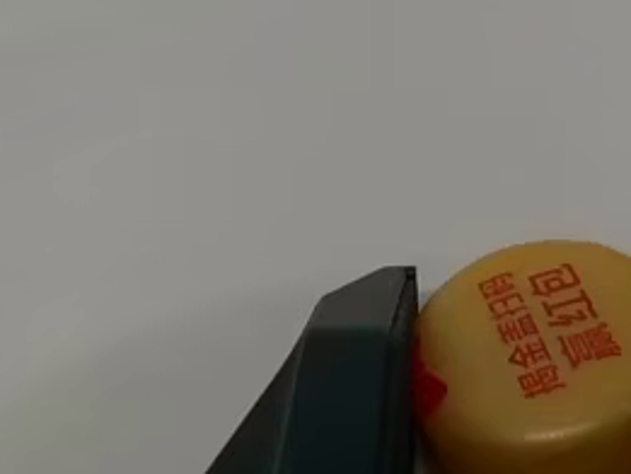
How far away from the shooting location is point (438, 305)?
0.090 meters

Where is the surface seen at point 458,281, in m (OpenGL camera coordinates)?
(0.014, -0.004, -0.091)

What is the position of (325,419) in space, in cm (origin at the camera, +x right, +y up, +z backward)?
(0.1, -1.3, -6.9)

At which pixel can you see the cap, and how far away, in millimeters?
(550, 388), 80 millimeters

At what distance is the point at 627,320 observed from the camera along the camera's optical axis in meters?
0.083

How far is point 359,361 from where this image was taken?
0.245ft

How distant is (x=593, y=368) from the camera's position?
8.0 centimetres

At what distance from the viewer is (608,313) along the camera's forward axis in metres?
0.084

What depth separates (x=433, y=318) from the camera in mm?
89

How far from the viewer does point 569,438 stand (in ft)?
0.251

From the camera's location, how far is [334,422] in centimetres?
6.9
